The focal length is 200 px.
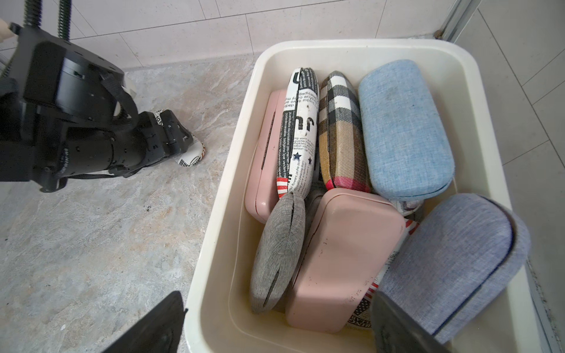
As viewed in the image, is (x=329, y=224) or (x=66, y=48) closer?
(x=329, y=224)

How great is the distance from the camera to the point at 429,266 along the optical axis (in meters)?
0.160

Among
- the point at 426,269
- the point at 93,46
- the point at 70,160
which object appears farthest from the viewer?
the point at 93,46

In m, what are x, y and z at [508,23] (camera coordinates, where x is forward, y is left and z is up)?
(0.336, -0.395, 0.258)

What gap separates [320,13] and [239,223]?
0.491 meters

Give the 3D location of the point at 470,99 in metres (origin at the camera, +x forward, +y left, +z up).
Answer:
(0.188, -0.188, 0.078)

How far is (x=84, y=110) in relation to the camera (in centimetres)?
21.7

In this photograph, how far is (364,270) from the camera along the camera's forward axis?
196mm

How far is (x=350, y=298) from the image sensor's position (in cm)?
21.3

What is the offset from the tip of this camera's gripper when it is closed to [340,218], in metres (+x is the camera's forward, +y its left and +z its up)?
(0.073, -0.057, 0.026)

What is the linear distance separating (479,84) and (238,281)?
0.999ft

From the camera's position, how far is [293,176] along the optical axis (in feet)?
0.641

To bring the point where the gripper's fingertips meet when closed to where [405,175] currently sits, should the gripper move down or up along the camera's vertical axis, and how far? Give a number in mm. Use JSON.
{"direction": "up", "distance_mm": 59}

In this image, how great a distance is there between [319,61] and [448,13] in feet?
1.426

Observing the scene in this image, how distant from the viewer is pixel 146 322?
73 mm

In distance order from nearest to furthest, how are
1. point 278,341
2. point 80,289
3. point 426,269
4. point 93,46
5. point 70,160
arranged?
point 426,269
point 278,341
point 70,160
point 80,289
point 93,46

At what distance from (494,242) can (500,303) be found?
5.2cm

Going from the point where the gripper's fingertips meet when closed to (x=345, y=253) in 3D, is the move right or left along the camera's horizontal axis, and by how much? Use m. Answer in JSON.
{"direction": "right", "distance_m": 0.066}

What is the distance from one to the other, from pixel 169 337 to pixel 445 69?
0.314 metres

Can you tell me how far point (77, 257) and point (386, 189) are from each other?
20.94 inches

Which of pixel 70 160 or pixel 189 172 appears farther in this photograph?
pixel 189 172

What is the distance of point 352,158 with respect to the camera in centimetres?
19.4

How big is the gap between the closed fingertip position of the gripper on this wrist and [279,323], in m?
0.161

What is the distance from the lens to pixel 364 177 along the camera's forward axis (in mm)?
198

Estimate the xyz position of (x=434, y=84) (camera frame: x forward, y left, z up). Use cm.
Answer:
(22.2, -18.1, 10.8)

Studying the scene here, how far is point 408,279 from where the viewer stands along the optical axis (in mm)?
180

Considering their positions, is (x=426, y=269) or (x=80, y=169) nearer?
(x=426, y=269)
